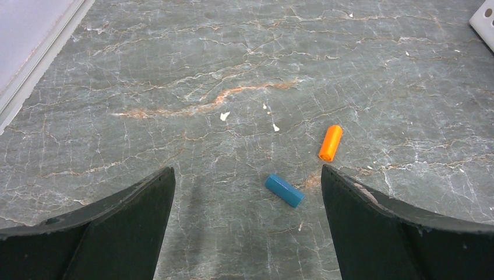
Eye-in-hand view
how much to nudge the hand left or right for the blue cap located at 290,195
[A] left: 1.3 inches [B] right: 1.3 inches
[B]

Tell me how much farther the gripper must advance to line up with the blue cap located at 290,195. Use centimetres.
0.8 centimetres

